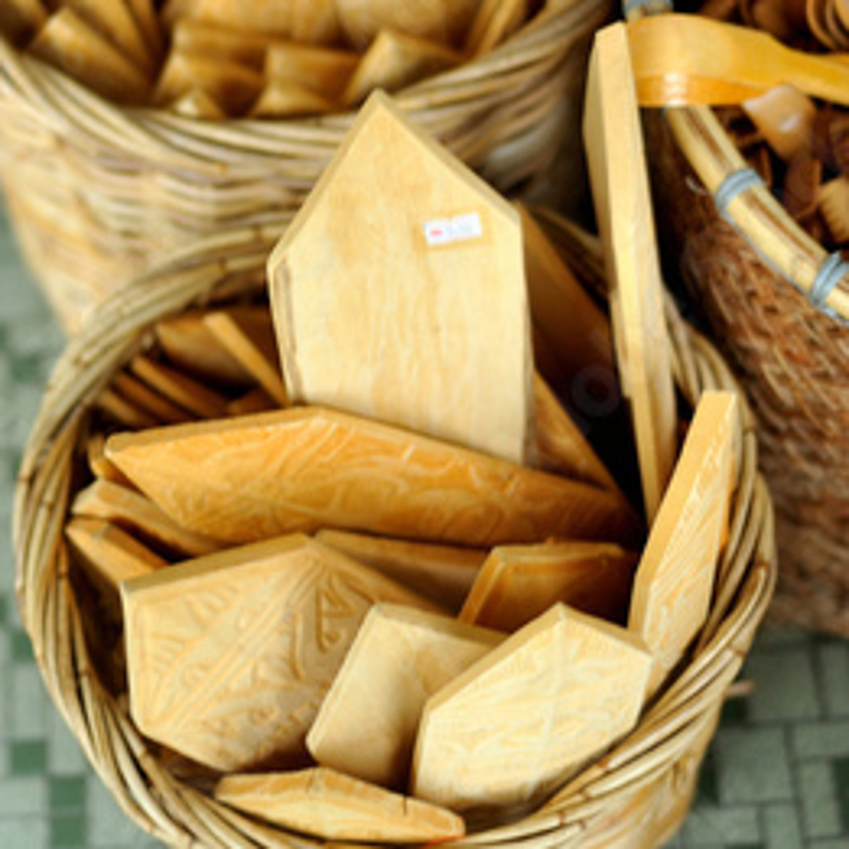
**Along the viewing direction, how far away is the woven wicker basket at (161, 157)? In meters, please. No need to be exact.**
About 1.3 meters

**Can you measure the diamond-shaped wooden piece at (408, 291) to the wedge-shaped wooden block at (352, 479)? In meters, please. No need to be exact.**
About 0.1 meters

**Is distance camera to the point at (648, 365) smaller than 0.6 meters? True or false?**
False

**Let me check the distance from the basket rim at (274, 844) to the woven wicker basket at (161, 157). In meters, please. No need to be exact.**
About 0.3 meters

